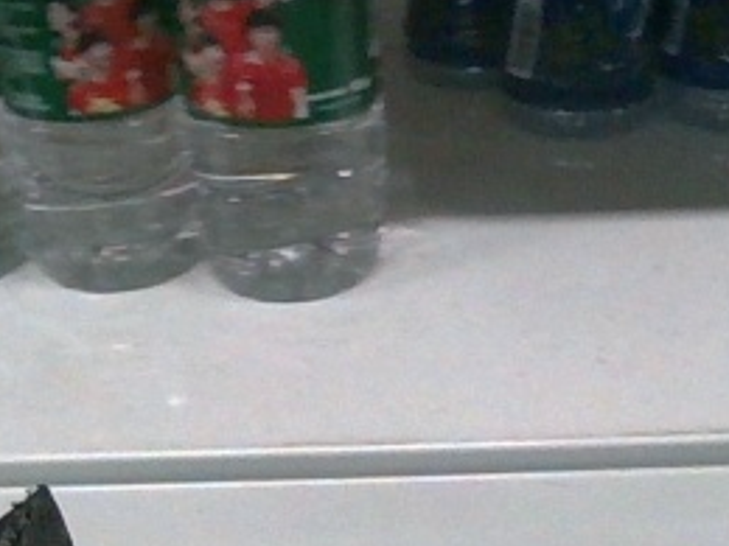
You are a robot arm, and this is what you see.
Input: distance from camera to the surface at (478,541), in m? Digits only.
Output: 0.309
Input: distance from camera to the surface at (576,9), in m? Digits only.
Output: 0.460
Input: distance from camera to the surface at (68,385), in m? Digits only.
Output: 0.338
Input: distance from camera to the surface at (35,46), in m? Digits only.
Output: 0.338
Input: distance from camera to the surface at (438,116), in m? Digits only.
Output: 0.510
Input: distance from camera to the surface at (525,138), in m? Digits only.
Output: 0.488
Input: Depth reading at the surface at (295,7), in m? Digits only.
Output: 0.323
